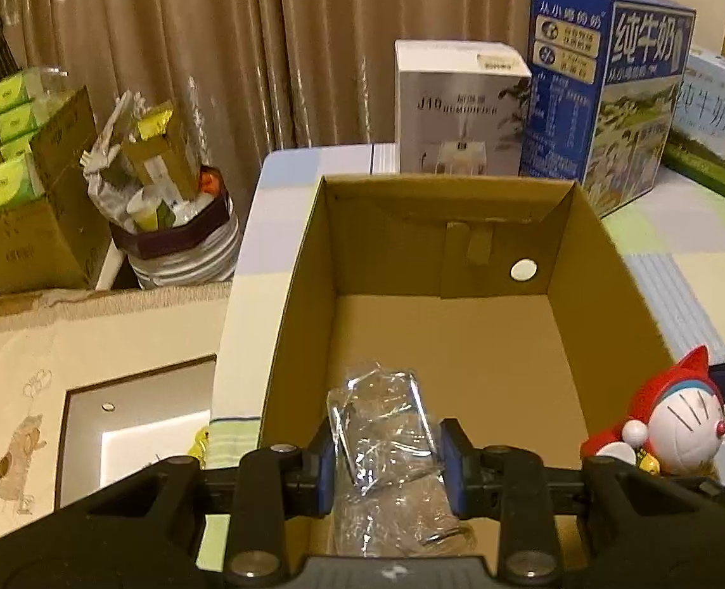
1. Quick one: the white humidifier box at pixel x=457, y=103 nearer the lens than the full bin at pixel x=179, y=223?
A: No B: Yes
B
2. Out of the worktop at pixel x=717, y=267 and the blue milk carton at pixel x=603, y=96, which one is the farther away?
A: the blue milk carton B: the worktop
B
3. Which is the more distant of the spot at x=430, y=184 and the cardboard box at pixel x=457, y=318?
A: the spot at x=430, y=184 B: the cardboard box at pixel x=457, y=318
B
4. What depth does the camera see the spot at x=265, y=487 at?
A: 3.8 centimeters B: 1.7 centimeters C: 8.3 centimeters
C
